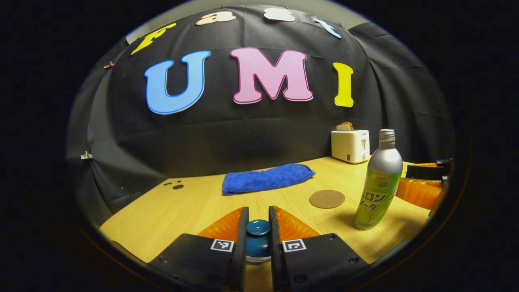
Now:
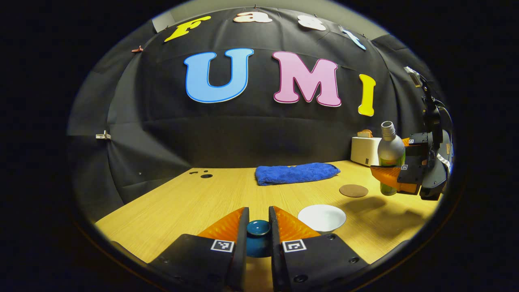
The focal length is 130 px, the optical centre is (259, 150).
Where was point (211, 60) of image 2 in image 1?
[168, 69]
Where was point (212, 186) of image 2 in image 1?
[181, 197]
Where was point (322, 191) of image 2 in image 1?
[288, 201]
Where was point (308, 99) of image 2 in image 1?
[273, 96]
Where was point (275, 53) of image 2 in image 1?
[233, 51]
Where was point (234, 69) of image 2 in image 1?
[191, 75]
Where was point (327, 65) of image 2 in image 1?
[294, 56]
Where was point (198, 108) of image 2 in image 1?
[161, 119]
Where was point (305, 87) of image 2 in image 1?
[269, 83]
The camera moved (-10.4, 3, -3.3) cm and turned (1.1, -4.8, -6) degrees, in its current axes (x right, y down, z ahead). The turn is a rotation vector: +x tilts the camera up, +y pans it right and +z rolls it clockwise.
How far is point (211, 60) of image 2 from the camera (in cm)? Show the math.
In image 1: (168, 69)
Lens distortion: too large to triangulate
Depth ≈ 44.6 cm
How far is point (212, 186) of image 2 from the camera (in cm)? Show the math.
In image 1: (181, 197)
Lens distortion: too large to triangulate
Depth ≈ 42.8 cm
